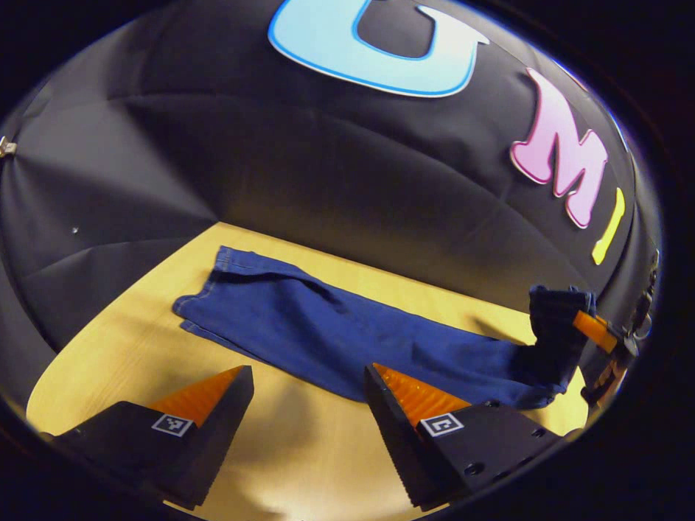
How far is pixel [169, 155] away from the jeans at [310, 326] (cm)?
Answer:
40.8
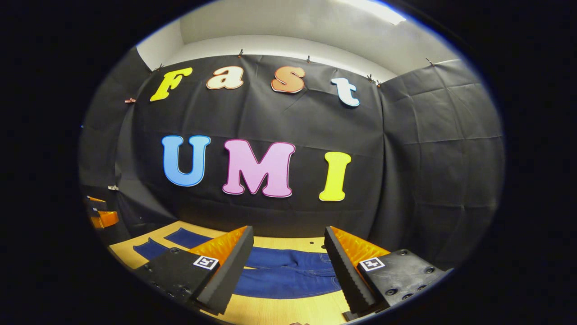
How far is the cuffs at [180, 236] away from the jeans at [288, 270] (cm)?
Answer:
57.4
